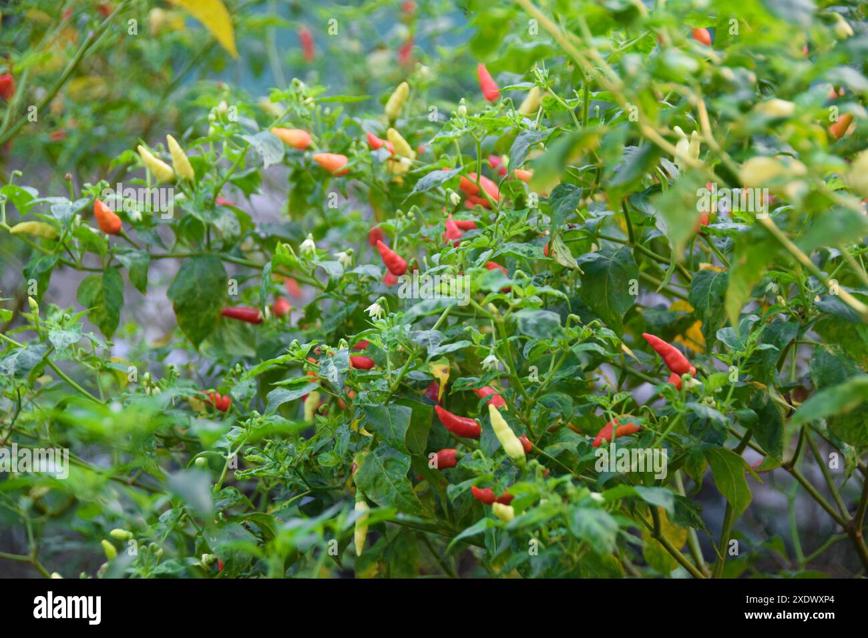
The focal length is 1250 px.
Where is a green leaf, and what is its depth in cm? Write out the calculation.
Position in the image: (199, 296)
Edges: (193, 344), (204, 255)
Span in pixels = √((204 - 193)² + (344 - 255)²) = 90 px
Real span ≈ 5.7 cm
Distance from the camera = focal length · real span / span in pixels = 1250 · 5.7 / 90 = 79.2 cm
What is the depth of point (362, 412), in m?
0.664
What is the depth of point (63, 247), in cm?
78.6
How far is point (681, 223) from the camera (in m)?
0.487
